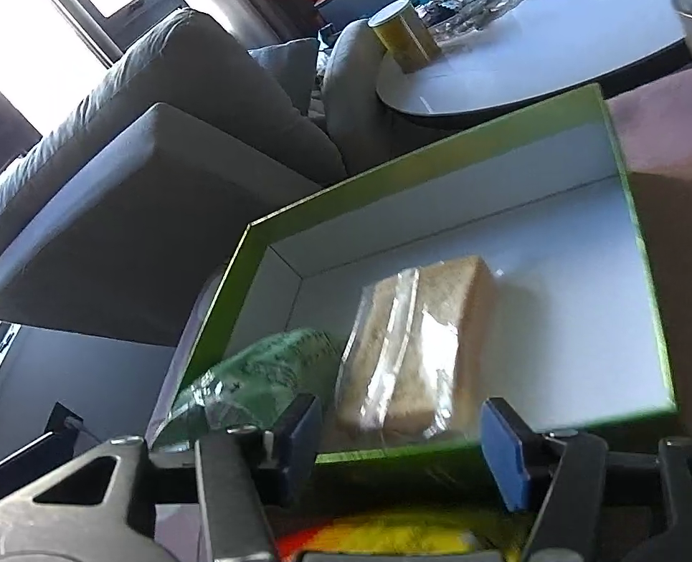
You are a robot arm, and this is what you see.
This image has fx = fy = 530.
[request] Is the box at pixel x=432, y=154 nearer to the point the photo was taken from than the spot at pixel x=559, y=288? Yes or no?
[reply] no
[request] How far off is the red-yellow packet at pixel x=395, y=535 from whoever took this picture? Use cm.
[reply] 17.5 cm
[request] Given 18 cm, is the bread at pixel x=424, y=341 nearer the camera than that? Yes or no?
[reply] no
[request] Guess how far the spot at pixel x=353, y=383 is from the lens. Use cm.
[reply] 28.6 cm
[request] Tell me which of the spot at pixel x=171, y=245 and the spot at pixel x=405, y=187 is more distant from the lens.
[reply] the spot at pixel x=171, y=245
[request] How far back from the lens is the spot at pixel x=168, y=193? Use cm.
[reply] 56.1 cm
